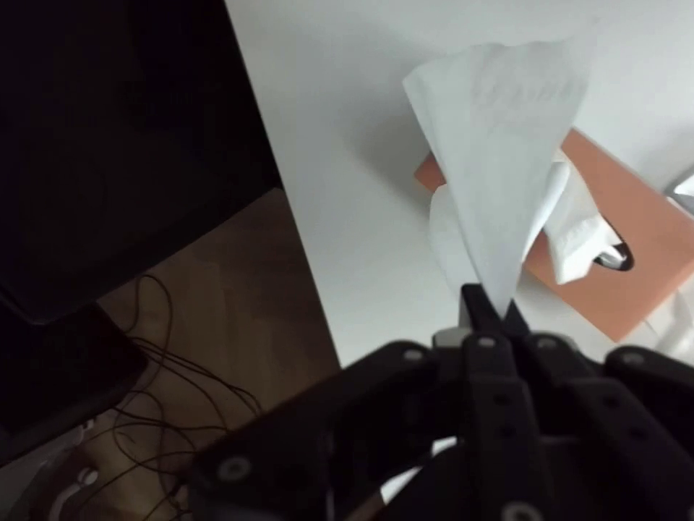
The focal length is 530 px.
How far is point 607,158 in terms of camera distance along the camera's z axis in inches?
16.74

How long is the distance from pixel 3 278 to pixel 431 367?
0.557 meters

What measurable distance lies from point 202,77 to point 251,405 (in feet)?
3.942

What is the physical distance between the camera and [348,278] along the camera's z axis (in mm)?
682

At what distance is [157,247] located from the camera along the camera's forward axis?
0.664m

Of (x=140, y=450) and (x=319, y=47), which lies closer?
(x=319, y=47)

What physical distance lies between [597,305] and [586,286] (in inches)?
0.73

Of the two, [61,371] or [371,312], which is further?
[61,371]

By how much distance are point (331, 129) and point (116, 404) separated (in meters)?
1.724

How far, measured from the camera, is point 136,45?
2.588ft

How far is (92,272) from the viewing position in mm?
602

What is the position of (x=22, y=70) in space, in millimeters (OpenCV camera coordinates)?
(-388, -229, 676)

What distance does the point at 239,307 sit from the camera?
66.40 inches

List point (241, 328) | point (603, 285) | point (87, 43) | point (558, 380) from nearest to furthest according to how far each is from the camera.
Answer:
point (558, 380) < point (603, 285) < point (87, 43) < point (241, 328)

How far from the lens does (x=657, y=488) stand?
0.071 meters

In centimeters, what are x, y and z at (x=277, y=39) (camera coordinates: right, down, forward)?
(-8.3, -26.7, 65.3)

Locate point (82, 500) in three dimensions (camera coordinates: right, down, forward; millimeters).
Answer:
(-1046, 954, 2203)

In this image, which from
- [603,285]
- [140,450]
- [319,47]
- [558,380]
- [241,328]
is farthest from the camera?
[140,450]

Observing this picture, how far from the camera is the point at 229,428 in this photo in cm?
181.9

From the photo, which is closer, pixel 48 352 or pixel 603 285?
pixel 603 285

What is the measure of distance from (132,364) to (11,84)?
54.49 inches

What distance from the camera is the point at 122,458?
6.808ft
